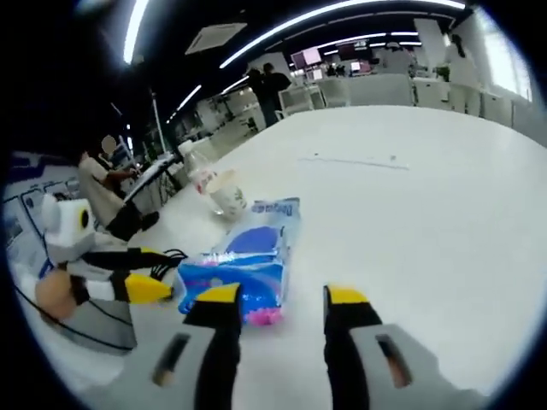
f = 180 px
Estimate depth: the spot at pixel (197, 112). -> Approx. 4.34 m.
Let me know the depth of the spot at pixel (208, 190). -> Approx. 0.32 m.
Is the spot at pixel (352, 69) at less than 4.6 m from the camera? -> Yes.
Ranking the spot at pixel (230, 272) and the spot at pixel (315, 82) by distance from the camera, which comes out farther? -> The spot at pixel (315, 82).
